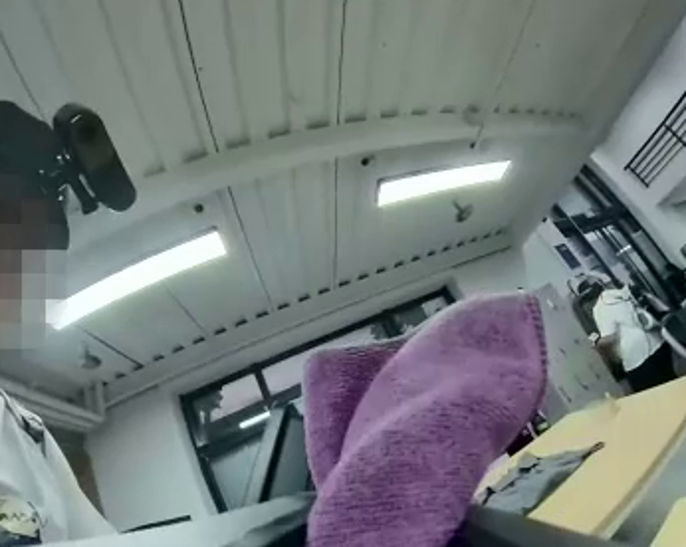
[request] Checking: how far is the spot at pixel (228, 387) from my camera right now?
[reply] About 3.04 meters.
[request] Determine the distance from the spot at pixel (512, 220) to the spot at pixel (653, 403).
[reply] About 3.35 meters.
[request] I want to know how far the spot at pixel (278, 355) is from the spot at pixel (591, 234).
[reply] About 5.76 meters.
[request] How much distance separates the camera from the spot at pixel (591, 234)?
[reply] About 4.69 meters.
